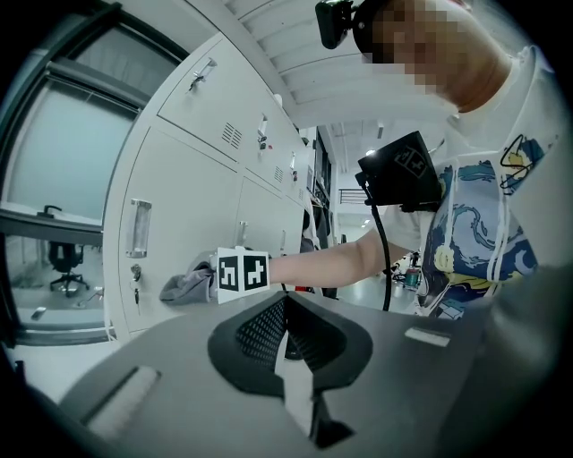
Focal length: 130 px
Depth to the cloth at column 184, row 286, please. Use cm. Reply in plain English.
From where the picture was taken, the cloth at column 184, row 286 is about 23 cm away.
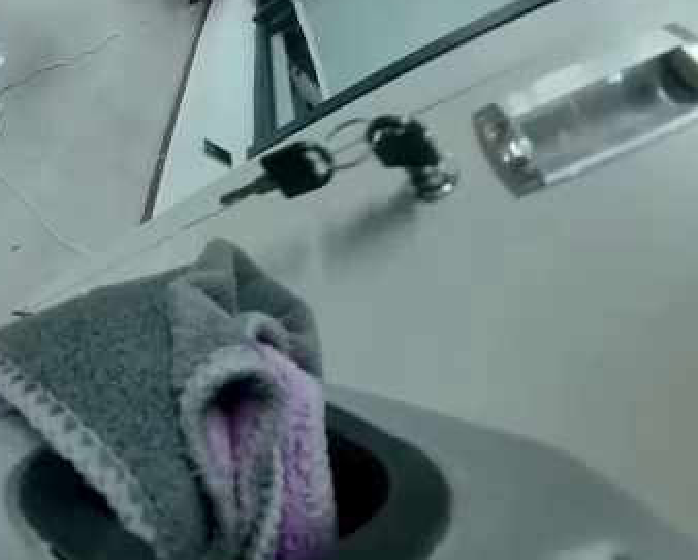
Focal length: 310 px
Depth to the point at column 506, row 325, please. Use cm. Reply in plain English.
From where the picture was taken, the point at column 506, row 325 is about 9 cm away.
